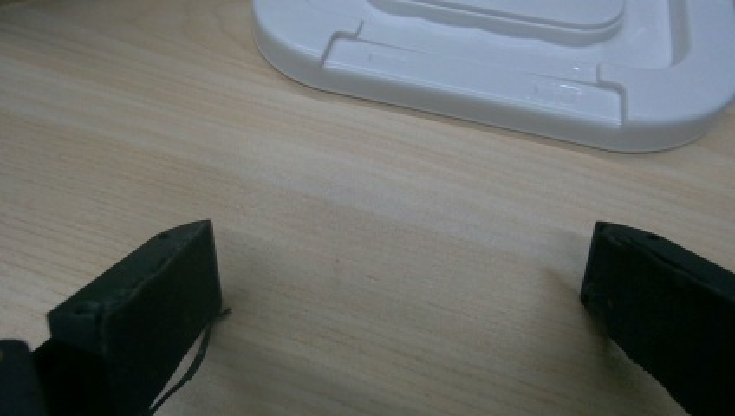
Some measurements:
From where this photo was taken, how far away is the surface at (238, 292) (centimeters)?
9.7 centimeters
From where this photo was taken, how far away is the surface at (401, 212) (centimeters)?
10.8 centimeters
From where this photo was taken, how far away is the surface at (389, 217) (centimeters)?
10.7 centimeters
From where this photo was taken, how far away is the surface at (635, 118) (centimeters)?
10.8 centimeters
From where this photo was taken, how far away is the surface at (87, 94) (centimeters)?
12.9 centimeters
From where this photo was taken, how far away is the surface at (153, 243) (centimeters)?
7.1 centimeters
